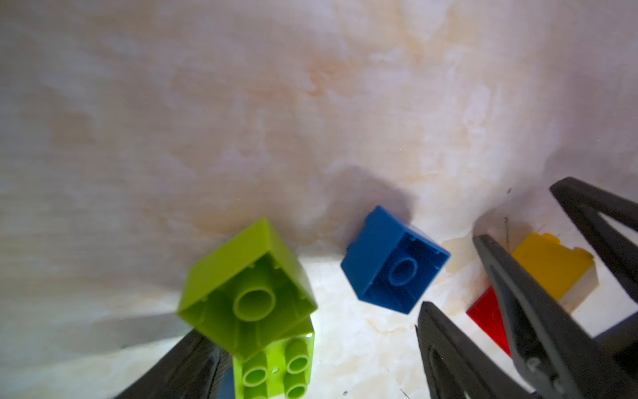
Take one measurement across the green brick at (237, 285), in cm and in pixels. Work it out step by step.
Physical size: about 3.5 cm
Opposite edges: (213, 252), (276, 340)
Size in pixels = sqrt((276 - 213)^2 + (340 - 252)^2) = 108 px
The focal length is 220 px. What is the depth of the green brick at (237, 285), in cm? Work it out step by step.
Distance = focal length * physical size / size in pixels = 220 * 3.5 / 108 = 7.1 cm
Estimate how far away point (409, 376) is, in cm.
16.9
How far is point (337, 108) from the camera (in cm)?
8.1
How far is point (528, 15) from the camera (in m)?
0.094
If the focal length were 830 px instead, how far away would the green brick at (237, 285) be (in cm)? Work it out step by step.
Distance = focal length * physical size / size in pixels = 830 * 3.5 / 108 = 26.9 cm
